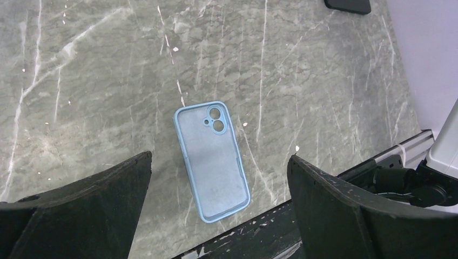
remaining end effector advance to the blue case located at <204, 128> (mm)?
121 mm.

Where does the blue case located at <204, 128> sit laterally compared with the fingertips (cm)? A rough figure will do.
Left: 3 cm.

